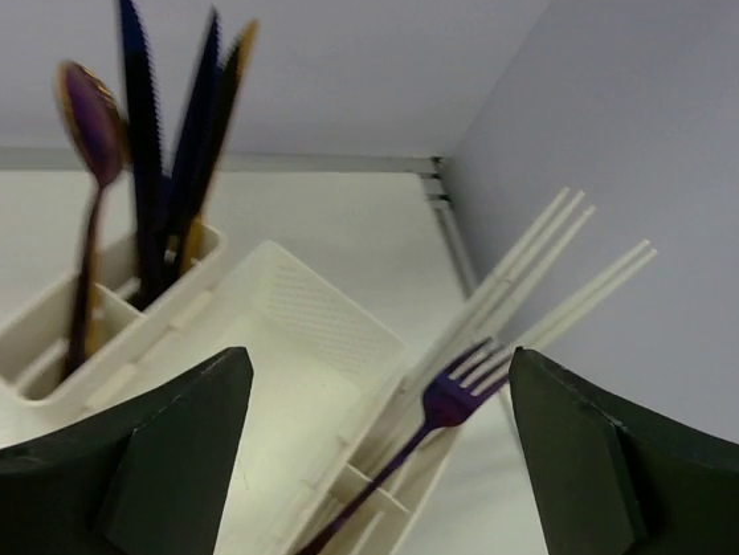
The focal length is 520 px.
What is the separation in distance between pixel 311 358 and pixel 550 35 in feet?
1.170

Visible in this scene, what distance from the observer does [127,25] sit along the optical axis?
0.209m

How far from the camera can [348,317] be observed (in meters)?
0.366

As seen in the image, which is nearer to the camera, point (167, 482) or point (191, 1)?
point (167, 482)

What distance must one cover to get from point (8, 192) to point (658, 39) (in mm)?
511

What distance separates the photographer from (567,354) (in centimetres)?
47.3

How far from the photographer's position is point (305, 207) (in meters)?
0.499

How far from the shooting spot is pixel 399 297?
1.580ft

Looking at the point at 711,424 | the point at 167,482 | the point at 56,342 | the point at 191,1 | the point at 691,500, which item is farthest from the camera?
the point at 191,1

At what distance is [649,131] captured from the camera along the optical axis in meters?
0.386

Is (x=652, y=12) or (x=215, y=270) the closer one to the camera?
(x=215, y=270)

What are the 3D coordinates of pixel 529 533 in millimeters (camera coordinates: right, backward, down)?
(128, -409, 204)

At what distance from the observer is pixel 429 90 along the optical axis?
19.94 inches

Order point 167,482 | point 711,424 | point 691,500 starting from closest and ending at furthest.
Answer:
point 691,500
point 167,482
point 711,424

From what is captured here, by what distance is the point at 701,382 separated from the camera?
359 mm

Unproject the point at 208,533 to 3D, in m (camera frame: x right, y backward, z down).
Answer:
(-0.036, -0.116, 0.057)

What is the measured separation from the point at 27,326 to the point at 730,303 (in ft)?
1.354

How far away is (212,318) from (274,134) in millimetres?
241

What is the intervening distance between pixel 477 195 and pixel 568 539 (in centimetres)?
51.1

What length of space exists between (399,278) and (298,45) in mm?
218

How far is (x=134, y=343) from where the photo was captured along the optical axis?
10.22 inches

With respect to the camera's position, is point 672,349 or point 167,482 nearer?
point 167,482

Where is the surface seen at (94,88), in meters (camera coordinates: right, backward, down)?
(-0.118, -0.226, -0.082)
